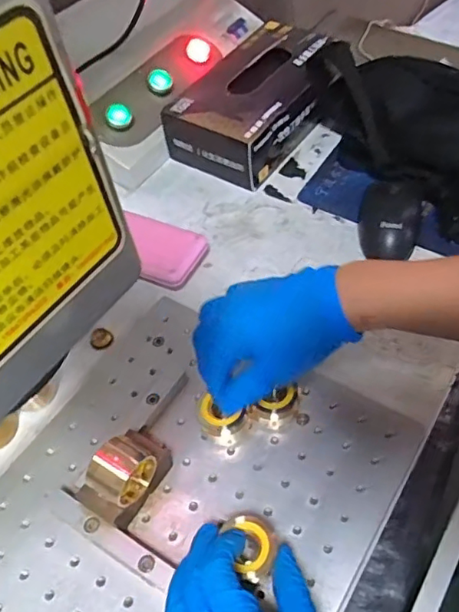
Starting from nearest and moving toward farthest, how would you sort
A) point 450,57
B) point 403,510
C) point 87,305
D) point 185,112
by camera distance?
point 87,305
point 403,510
point 185,112
point 450,57

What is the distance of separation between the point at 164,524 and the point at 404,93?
0.482 metres

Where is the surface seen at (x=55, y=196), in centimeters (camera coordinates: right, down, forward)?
(-4.1, -2.6, 13.4)

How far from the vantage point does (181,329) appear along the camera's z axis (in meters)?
0.503

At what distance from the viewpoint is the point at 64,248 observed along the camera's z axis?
0.143m

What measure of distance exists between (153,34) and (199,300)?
37.8 centimetres

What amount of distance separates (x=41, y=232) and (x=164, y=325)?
37.5cm

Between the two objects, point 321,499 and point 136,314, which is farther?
point 136,314

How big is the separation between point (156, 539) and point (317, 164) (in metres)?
0.432

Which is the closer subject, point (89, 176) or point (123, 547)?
point (89, 176)

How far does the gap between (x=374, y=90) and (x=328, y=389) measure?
0.331 metres

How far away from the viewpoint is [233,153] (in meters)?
0.587

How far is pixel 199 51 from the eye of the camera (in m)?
0.689

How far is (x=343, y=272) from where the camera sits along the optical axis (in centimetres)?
35.1

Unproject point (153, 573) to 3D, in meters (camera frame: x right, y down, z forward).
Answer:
(-0.051, 0.183, 0.372)

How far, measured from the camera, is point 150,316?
0.521 meters

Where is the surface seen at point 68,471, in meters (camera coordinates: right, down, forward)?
(-0.124, 0.129, 0.433)

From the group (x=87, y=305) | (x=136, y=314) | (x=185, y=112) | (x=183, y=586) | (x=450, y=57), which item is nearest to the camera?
(x=87, y=305)

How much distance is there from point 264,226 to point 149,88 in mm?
224

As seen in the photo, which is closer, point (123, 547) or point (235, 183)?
point (123, 547)

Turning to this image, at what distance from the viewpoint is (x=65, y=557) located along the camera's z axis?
0.395 m

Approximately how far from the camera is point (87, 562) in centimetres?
39.2

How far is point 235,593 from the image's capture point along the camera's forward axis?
0.302 m
